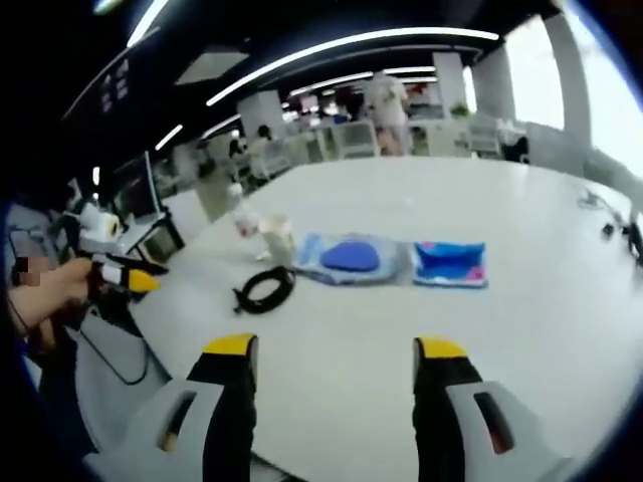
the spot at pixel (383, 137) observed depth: 229 cm
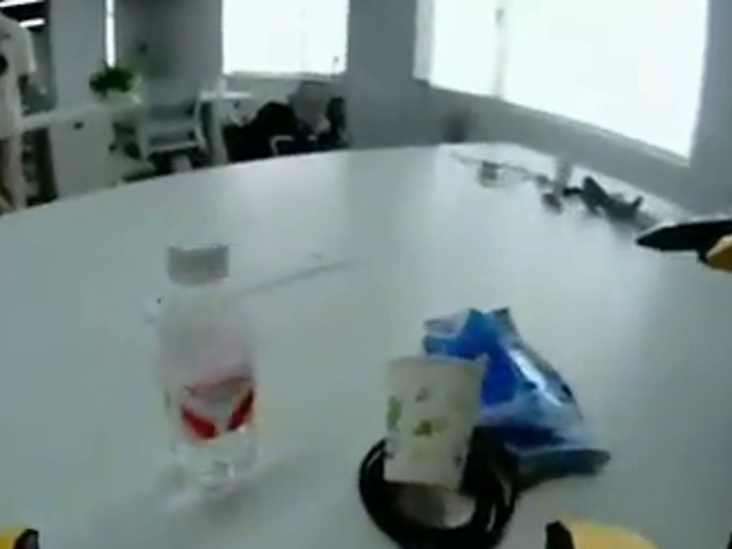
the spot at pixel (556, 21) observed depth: 213 cm
